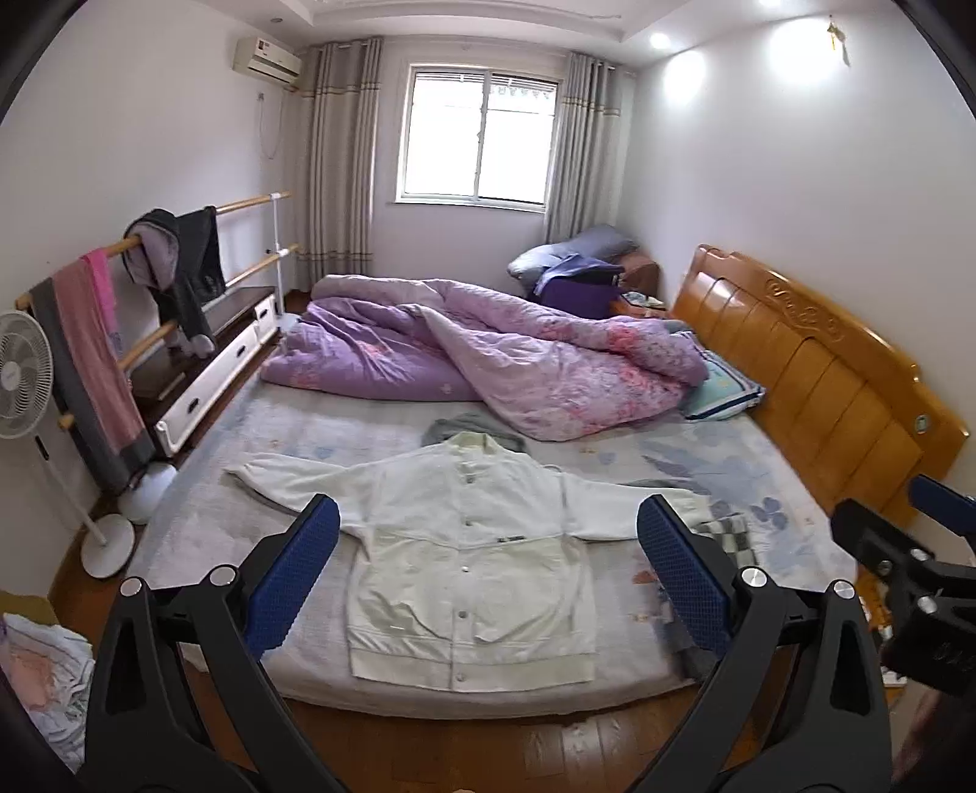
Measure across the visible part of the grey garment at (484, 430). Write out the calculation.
Real size ≈ 20.6 cm
Opposite edges: (429, 427), (517, 433)
Size in the image = √((517 - 429)² + (433 - 427)²) = 88 px
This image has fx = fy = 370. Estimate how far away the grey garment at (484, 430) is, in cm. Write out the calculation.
Depth = focal length · real size / size in the image = 370 · 20.6 / 88 = 86.6 cm
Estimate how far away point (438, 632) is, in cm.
45.2
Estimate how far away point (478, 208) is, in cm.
245.0
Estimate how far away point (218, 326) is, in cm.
134.5
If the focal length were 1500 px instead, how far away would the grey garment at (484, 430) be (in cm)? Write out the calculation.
Depth = focal length · real size / size in the image = 1500 · 20.6 / 88 = 351.1 cm
